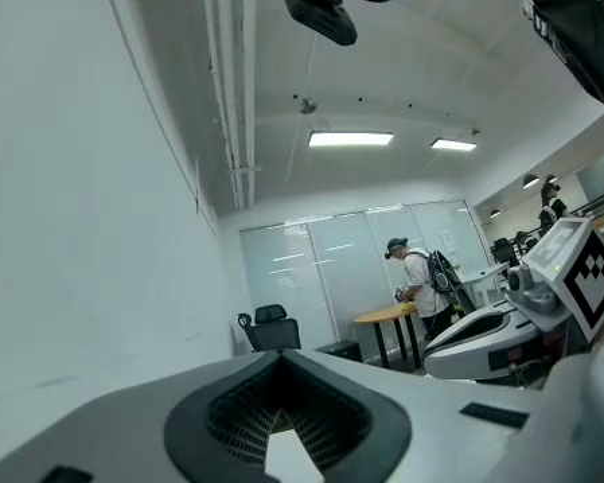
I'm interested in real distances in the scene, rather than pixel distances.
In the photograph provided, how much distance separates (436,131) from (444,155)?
95.1cm

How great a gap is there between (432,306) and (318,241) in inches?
69.39

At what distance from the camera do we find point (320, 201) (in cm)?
334.5

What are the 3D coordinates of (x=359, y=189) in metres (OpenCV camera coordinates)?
(1.045, -0.944, 3.613)

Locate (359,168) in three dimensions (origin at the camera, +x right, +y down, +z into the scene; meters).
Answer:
(1.105, -1.372, 3.754)

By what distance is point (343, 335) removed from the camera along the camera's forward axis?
8.980 ft

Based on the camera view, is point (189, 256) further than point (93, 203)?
Yes

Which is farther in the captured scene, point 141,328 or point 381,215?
point 381,215

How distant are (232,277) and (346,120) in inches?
112.05

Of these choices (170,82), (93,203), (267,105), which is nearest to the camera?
(93,203)

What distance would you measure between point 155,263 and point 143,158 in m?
0.436

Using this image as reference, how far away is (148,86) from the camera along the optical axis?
68.1 cm

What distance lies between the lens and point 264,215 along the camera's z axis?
3036mm

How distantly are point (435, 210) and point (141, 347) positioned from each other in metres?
4.898

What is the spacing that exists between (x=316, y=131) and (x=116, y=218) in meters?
2.236

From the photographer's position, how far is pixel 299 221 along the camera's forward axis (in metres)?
3.138

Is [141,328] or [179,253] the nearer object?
[141,328]

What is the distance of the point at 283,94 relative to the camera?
2.402 m

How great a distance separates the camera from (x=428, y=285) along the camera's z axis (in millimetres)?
1973

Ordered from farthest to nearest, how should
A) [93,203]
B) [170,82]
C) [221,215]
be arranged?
[221,215] > [170,82] > [93,203]

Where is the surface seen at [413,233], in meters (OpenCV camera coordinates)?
(2.063, -0.165, 3.599)

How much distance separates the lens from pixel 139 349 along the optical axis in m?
0.412

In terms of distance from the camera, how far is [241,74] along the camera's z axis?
1257 mm
